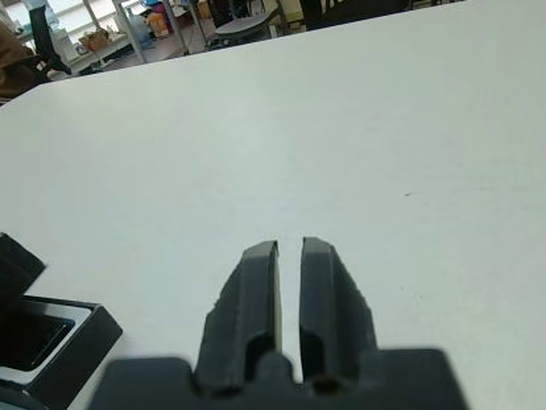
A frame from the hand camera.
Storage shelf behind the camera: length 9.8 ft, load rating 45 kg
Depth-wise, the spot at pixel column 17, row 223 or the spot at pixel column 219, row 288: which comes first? the spot at pixel column 219, row 288
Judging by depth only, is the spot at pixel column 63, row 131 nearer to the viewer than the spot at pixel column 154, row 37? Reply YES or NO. YES
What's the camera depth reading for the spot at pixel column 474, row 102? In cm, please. 30.5 cm
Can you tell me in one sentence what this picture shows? A black two-fingered gripper points out over a mostly bare white tabletop, with a black box-like object at the lower left and a cluttered room in the background.
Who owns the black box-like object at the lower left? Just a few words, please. Can't tell from the photo.
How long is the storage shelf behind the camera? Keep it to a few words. 9.8 ft
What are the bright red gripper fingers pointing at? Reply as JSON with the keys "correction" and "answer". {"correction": "The gripper fingers are black, not bright red.", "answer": "They point out over the white tabletop."}
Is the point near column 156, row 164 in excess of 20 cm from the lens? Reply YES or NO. YES
